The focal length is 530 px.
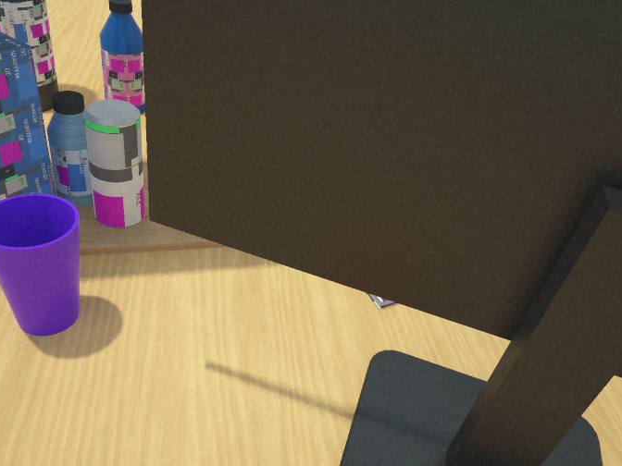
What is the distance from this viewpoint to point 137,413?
1.446ft

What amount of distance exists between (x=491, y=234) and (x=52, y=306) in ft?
1.20

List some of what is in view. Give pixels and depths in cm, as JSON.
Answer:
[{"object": "can", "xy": [115, 162], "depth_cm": 54.3}, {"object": "bottle", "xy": [69, 148], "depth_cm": 57.2}, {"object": "cup", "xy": [35, 269], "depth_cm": 42.8}]

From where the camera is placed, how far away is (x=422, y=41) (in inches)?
10.57

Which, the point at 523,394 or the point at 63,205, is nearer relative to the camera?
the point at 523,394

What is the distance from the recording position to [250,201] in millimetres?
361

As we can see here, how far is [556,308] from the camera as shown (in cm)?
30.2

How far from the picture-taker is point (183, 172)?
1.197ft

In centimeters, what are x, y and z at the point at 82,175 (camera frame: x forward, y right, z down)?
(59.7, -25.2, -6.4)

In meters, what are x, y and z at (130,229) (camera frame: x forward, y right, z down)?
(0.602, -0.201, -0.004)

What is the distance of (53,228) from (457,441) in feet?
1.28

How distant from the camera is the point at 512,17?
250 millimetres

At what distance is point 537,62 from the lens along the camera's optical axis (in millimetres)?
257

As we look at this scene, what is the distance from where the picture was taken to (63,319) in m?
0.48

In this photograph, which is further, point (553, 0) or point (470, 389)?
point (470, 389)

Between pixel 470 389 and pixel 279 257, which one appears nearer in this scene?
pixel 279 257

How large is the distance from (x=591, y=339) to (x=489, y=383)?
0.305 ft

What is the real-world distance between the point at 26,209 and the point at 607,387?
1.917 ft
